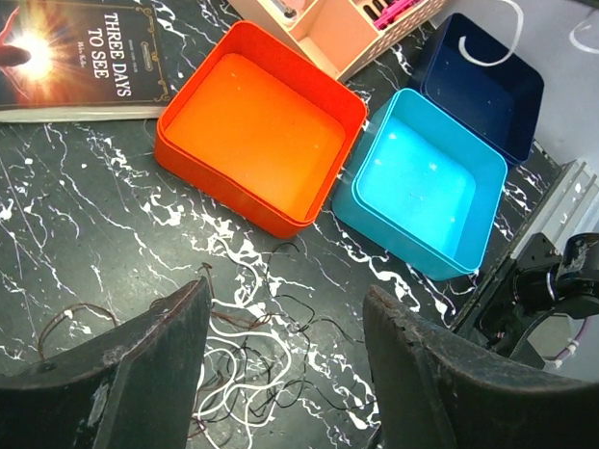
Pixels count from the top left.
Which side edge of the image is the book at column 45, row 60 not close to, left or right?
(A) left (B) right
Answer: B
Would it be wrong to say the gripper is to the right of the book at column 45, row 60 in the wrist camera image?
(A) yes (B) no
Answer: B
